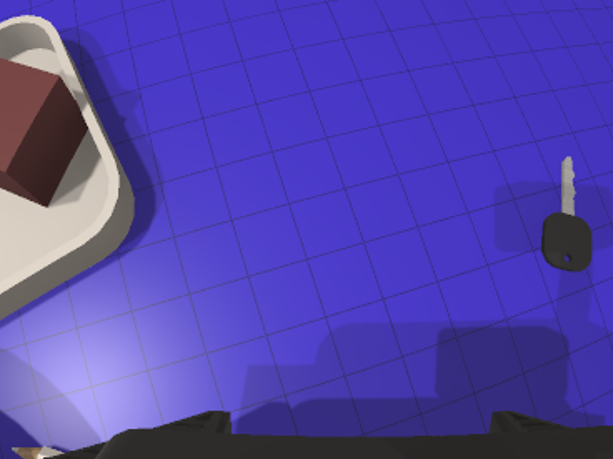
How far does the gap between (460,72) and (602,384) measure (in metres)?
0.157

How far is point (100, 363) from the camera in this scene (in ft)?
0.626

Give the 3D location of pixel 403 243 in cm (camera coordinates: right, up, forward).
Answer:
(3.9, -0.5, 21.3)

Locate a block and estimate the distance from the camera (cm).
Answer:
(14, 128), 16.9 cm

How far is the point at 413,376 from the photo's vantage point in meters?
0.198

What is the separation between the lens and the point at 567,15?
0.257 metres

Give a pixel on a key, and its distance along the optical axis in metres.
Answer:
(567,230), 0.217 metres

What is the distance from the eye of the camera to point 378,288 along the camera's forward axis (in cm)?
20.7

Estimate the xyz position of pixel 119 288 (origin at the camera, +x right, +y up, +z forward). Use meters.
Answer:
(-0.073, -0.022, 0.199)

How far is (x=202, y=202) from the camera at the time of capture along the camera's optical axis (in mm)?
211

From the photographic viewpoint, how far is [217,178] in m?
0.215

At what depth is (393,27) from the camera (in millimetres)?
243

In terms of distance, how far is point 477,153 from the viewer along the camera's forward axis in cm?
22.7
